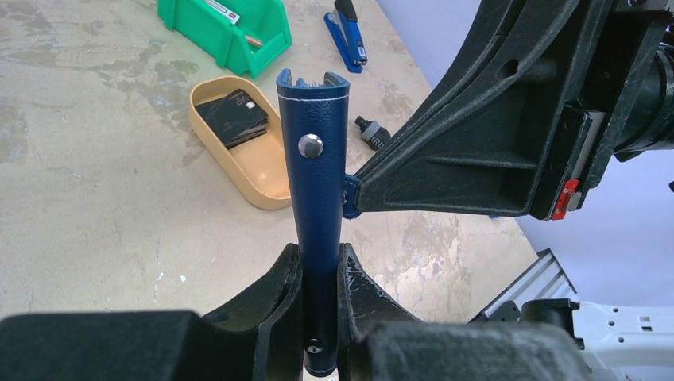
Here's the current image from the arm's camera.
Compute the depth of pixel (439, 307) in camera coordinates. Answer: 51.9 cm
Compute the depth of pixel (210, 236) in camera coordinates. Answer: 40.0 cm
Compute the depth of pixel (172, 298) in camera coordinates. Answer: 35.5 cm
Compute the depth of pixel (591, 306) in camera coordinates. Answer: 39.9 cm
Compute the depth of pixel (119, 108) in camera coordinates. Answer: 41.4 cm
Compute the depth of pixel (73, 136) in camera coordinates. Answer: 37.5 cm
